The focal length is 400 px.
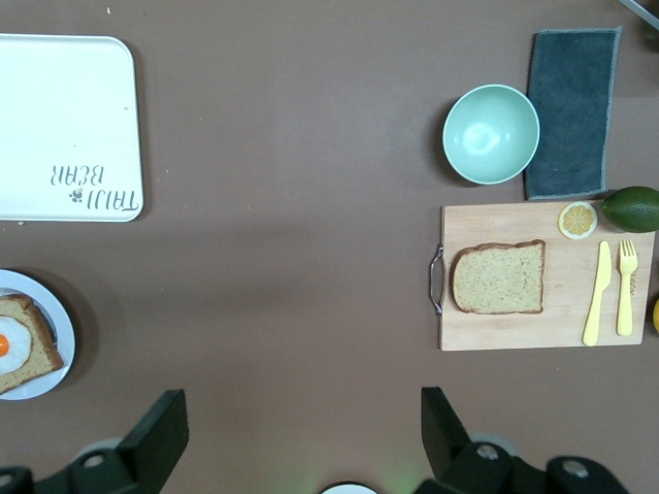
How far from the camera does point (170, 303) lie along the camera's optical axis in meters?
0.65

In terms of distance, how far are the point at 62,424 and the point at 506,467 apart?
0.82 metres

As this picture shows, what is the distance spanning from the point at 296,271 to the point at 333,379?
0.19m

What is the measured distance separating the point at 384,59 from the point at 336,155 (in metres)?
0.15

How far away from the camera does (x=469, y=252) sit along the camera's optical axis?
60.6 centimetres

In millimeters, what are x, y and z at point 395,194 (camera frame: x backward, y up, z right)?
(-611, 81, 101)

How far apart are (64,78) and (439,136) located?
559 millimetres

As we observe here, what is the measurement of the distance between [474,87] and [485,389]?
485 mm

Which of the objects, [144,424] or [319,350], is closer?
[144,424]

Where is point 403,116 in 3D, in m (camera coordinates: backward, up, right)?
(-0.589, 0.194, 0.110)

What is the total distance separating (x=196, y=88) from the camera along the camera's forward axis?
584mm

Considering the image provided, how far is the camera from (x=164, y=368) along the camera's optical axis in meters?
0.67

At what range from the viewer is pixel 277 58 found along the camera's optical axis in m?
0.58

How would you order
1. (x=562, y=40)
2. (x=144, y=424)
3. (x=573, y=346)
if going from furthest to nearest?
1. (x=573, y=346)
2. (x=562, y=40)
3. (x=144, y=424)

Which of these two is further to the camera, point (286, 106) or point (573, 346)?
point (573, 346)

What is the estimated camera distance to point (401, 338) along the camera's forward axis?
25.70 inches

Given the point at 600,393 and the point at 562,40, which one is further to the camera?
the point at 600,393

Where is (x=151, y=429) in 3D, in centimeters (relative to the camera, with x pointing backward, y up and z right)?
(-11.9, -5.5, -5.4)

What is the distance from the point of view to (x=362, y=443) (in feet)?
2.26

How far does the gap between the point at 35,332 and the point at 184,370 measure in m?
0.23

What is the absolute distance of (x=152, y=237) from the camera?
0.63 metres

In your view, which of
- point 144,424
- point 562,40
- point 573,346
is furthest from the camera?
point 573,346

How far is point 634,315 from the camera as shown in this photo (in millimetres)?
634
